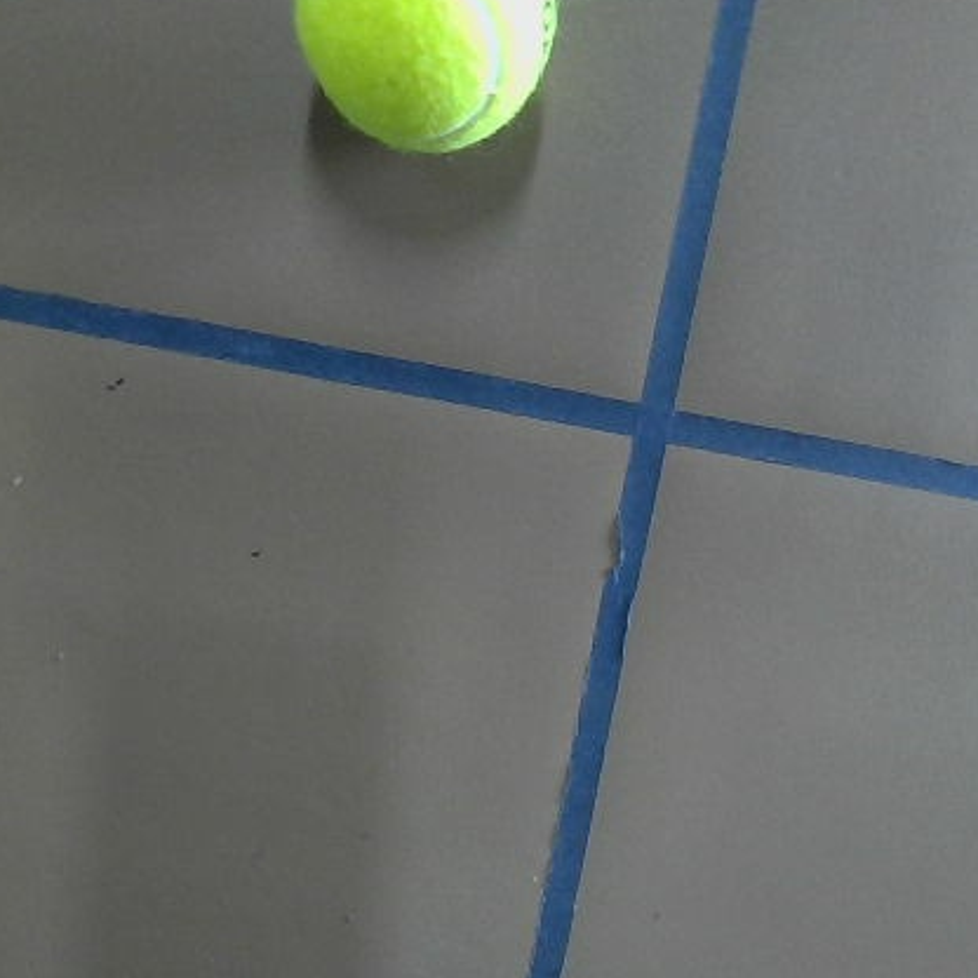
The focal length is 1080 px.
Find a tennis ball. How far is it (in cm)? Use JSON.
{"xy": [429, 67], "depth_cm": 26.1}
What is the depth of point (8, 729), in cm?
33.3
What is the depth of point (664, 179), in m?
0.320
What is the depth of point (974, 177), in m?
0.319
